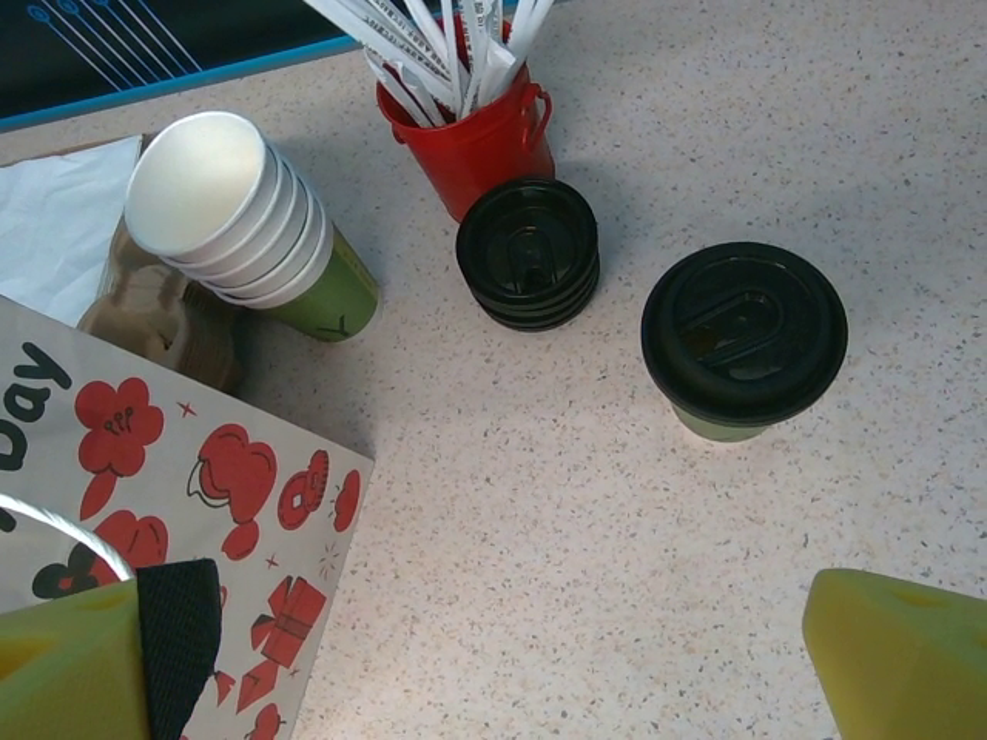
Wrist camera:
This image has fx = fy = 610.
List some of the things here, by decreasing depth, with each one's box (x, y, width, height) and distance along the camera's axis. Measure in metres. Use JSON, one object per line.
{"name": "white napkin", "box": [0, 137, 140, 190], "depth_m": 0.519}
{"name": "stack of black lids", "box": [456, 177, 144, 154], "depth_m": 0.391}
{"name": "white paper stick packet", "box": [396, 63, 50, 63], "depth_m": 0.383}
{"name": "white paper stick packet", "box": [364, 48, 72, 80], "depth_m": 0.382}
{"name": "red bucket", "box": [376, 65, 179, 157], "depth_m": 0.381}
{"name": "white paper stick packet", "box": [478, 39, 43, 67], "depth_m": 0.339}
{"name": "stack of paper cups", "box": [125, 111, 254, 231], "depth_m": 0.327}
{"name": "stack of black lids", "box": [642, 242, 206, 185], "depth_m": 0.267}
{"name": "paper gift bag", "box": [0, 298, 372, 442], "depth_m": 0.256}

